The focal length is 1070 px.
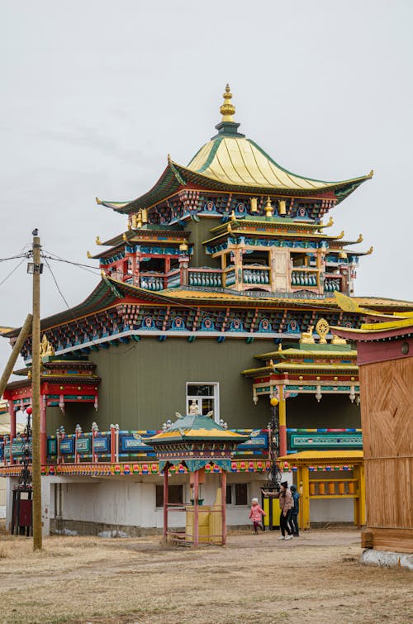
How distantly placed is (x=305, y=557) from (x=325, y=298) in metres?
14.6

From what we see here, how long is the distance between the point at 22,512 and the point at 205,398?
289 inches

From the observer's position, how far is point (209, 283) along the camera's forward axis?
37375 millimetres

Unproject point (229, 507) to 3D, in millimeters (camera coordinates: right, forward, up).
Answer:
(734, 34469, -6300)

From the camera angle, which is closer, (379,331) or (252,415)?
(379,331)

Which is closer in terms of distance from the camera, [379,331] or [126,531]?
[379,331]

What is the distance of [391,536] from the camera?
20906 millimetres

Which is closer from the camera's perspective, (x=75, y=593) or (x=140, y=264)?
(x=75, y=593)

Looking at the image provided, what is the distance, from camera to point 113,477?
34.1 meters

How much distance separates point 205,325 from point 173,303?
5.37ft

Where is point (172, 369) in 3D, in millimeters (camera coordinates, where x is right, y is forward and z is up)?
(-1113, 34625, -1850)

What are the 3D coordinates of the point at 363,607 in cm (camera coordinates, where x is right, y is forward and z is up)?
(238, 1622, -448)

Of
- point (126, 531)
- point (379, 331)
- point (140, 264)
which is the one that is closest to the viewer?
point (379, 331)

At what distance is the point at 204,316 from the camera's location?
115ft

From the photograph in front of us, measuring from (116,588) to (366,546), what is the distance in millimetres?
5407

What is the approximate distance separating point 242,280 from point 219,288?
2.75ft

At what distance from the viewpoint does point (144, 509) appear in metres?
33.2

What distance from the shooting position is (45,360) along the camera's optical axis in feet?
122

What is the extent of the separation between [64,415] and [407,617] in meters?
25.8

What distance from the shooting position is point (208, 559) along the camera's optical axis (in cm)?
2381

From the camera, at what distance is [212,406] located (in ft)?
116

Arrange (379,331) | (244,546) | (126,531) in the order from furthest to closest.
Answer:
(126,531)
(244,546)
(379,331)

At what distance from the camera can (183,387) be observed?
34.7m
